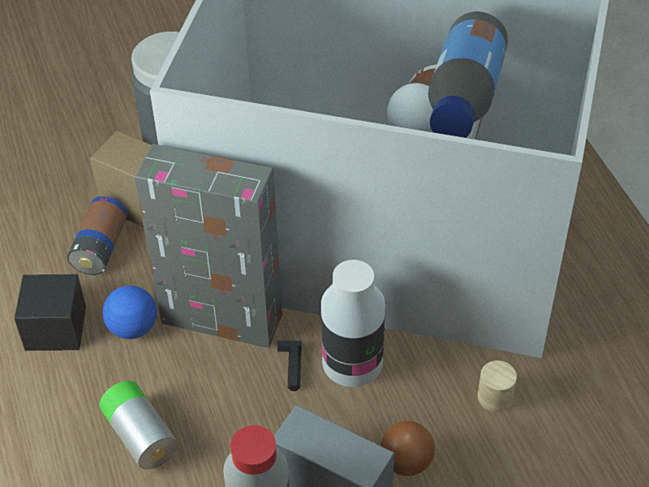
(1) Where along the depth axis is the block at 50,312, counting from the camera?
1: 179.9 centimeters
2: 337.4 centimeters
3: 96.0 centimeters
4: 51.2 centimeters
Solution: 3
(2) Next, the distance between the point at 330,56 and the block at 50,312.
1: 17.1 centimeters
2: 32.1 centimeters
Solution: 2
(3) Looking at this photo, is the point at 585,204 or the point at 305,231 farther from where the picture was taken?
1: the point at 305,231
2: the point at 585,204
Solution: 2
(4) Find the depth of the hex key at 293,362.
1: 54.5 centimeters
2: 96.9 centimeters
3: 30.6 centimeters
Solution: 2
